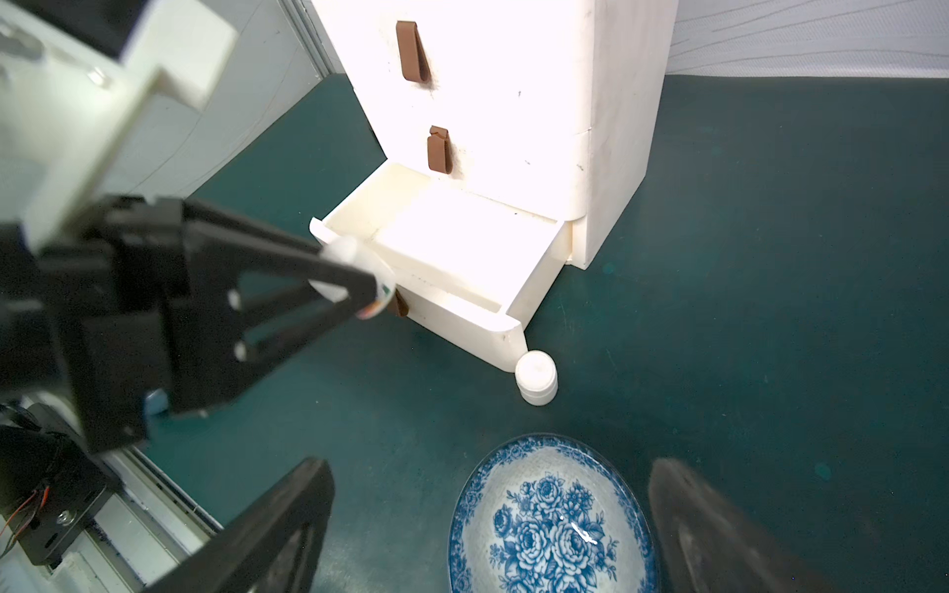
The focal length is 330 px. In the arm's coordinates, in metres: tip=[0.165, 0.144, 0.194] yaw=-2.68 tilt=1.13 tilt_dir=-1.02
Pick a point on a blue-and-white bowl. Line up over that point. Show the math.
Blue-and-white bowl: pixel (549, 524)
Where the gripper would land: (526, 531)
Gap right in the image ≈ 0.016 m
Gap up in the image ≈ 0.005 m
Image right, in the arm's axes = (cos(yaw), sin(yaw)) = (cos(-2.68), sin(-2.68)) = (-0.895, -0.445)
Image up, in the arm's axes = (-sin(yaw), cos(yaw)) = (0.445, -0.895)
Move = gap right · image right + gap up · image up = 0.016 · (-0.895, -0.445) + 0.005 · (0.445, -0.895) = (-0.012, -0.012) m
Target = tip + move = (0.165, 0.144) + (-0.012, -0.012) = (0.153, 0.132) m
Length of the move = √((-0.012)² + (-0.012)²) = 0.017 m
Lined up before the move (within 0.02 m)? 0.017 < 0.02, so yes
